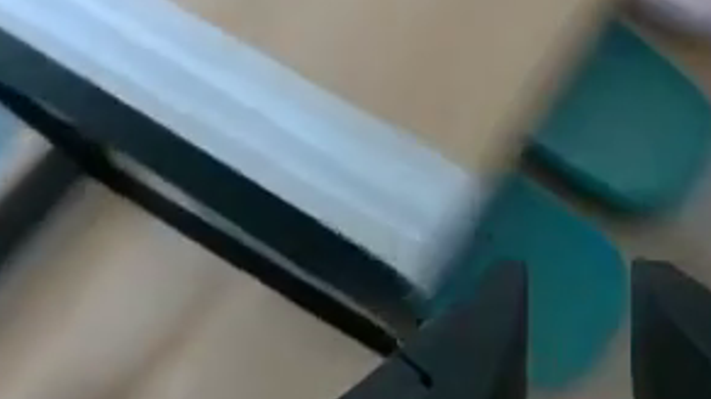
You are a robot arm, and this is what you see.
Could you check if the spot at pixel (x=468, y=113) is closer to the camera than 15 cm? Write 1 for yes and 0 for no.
0
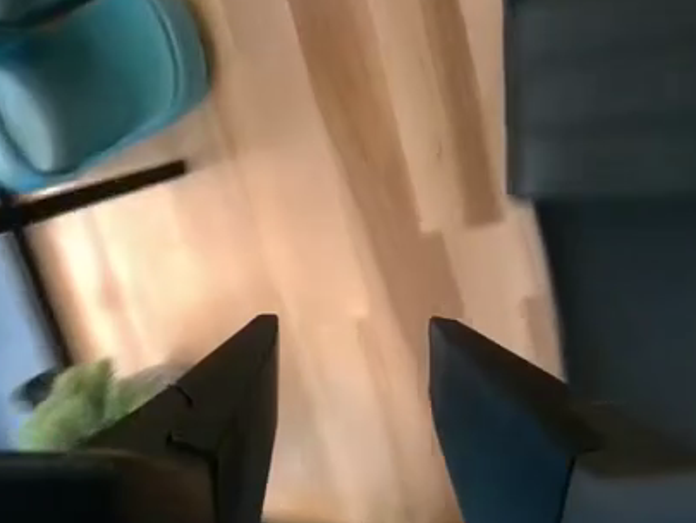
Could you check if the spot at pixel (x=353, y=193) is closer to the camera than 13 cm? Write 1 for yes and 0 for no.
0
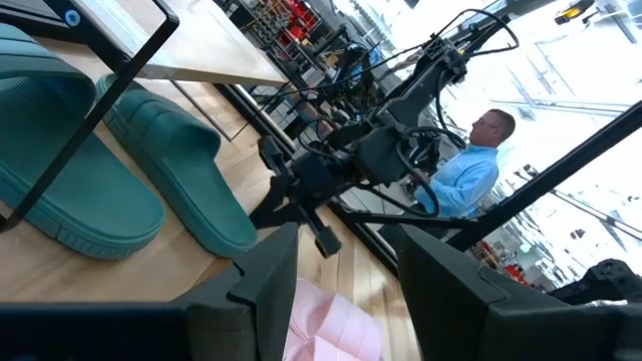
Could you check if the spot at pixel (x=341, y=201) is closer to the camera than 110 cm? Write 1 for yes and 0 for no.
1
